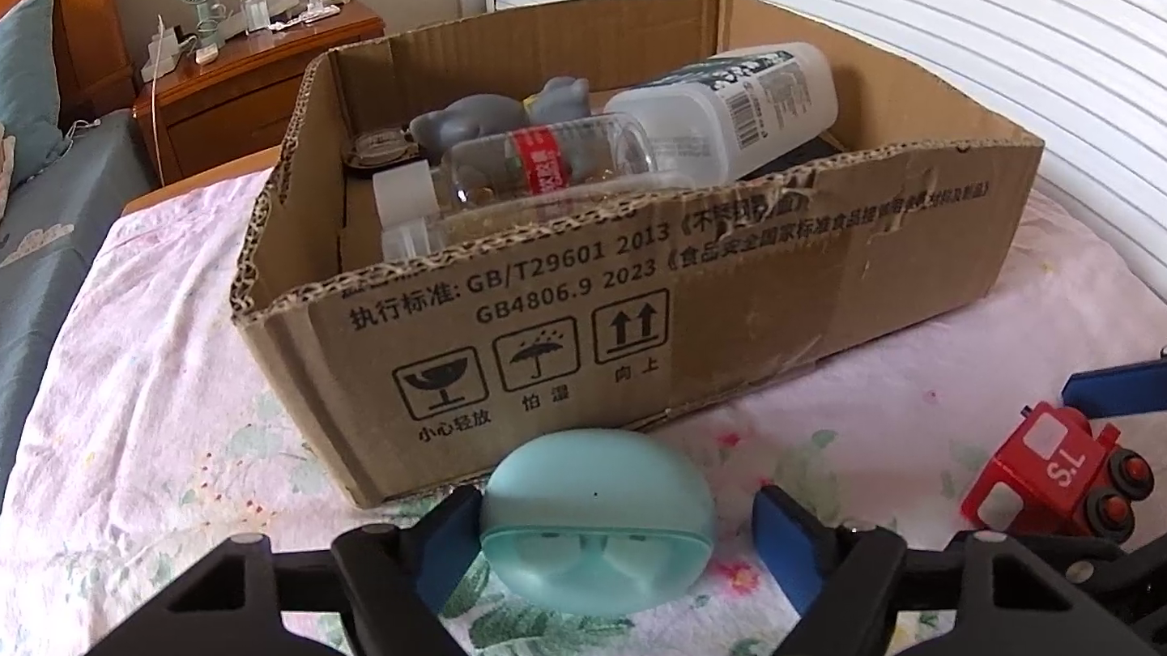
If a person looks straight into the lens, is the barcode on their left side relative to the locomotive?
no
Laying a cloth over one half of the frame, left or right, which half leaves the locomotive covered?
right
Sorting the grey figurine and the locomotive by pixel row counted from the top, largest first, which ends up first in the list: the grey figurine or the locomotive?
the locomotive
